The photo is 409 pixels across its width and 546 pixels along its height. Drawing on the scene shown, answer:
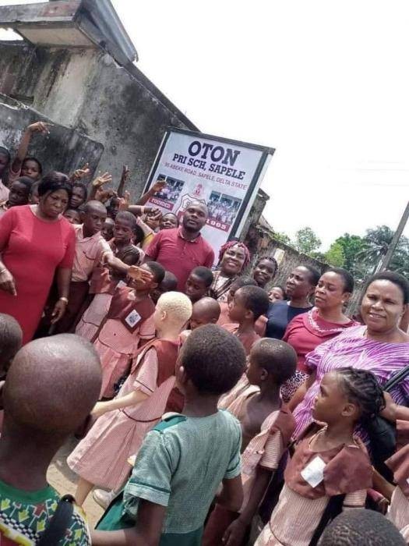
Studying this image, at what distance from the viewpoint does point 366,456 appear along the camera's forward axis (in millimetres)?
1997

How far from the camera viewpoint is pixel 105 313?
381cm

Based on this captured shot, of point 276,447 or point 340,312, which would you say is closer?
point 276,447

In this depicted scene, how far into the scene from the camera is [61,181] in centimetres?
314

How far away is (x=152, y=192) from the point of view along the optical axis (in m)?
6.43

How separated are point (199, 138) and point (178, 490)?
254 inches

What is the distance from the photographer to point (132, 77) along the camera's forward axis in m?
7.55

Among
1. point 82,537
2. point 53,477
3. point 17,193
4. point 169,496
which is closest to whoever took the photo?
point 82,537

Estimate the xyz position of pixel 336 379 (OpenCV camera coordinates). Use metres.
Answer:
(0.63, 0.51, 2.09)

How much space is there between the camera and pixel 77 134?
6090 millimetres

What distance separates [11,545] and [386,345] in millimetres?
2090

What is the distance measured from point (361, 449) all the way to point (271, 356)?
61cm

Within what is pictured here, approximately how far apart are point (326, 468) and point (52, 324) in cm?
258

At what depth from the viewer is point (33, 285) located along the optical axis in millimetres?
3209

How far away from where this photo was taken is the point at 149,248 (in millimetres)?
4586

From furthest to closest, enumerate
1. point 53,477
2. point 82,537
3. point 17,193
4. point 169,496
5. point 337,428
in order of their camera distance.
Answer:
point 17,193
point 53,477
point 337,428
point 169,496
point 82,537

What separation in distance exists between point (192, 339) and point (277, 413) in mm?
843

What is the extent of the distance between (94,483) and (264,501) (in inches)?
39.2

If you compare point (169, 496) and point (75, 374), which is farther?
point (169, 496)

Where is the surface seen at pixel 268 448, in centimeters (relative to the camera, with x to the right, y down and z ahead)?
(32, 88, 216)

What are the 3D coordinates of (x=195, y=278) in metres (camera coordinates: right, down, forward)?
(-0.08, 0.05, 3.81)

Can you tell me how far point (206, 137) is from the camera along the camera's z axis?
7.05 metres
